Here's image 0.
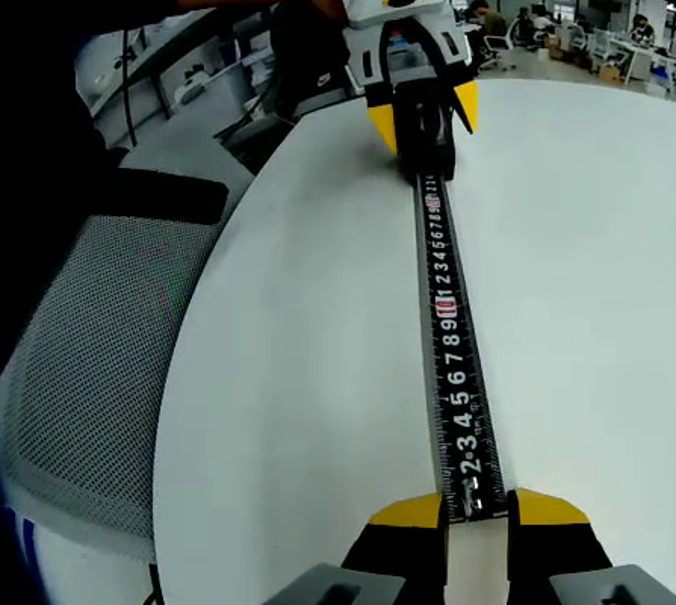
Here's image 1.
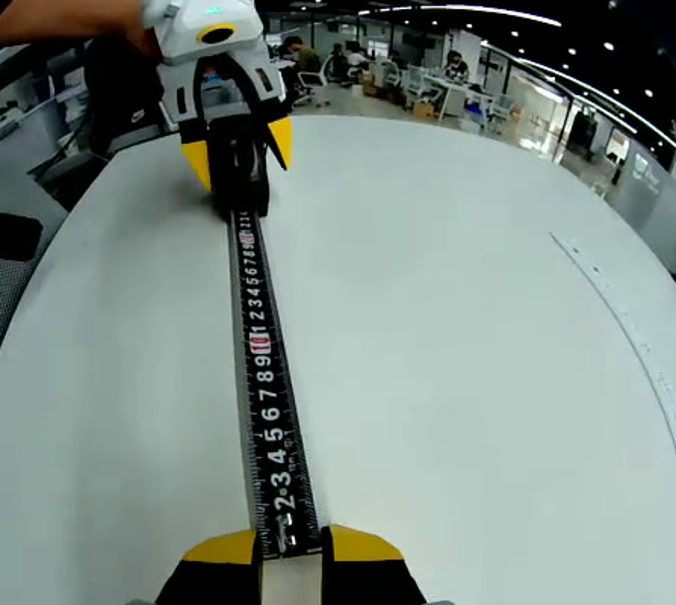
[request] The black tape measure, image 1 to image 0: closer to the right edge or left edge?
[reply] right edge
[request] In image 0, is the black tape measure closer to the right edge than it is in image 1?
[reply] yes
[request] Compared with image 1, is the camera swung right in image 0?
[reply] no
